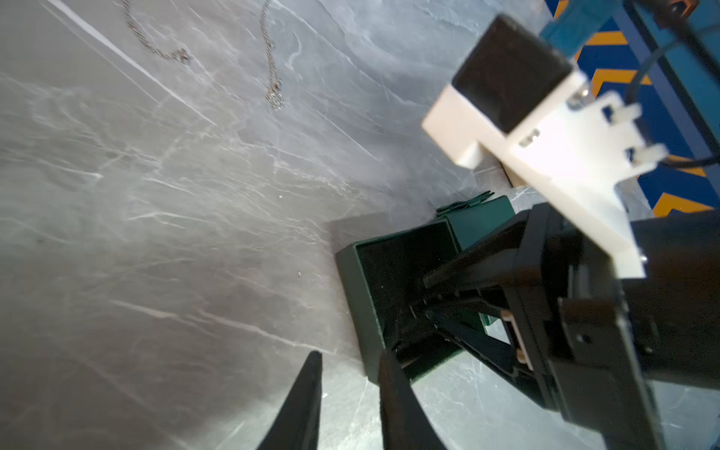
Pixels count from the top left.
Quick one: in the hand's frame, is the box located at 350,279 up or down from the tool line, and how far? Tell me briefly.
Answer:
You'd move 20 mm down.
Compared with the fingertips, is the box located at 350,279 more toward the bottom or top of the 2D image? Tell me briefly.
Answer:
The box located at 350,279 is nearer the top of the 2D image than the fingertips.
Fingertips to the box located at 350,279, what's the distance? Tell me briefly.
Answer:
Approximately 73 mm.
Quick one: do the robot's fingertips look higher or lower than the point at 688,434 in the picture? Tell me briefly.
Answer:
The robot's fingertips are higher in the picture.
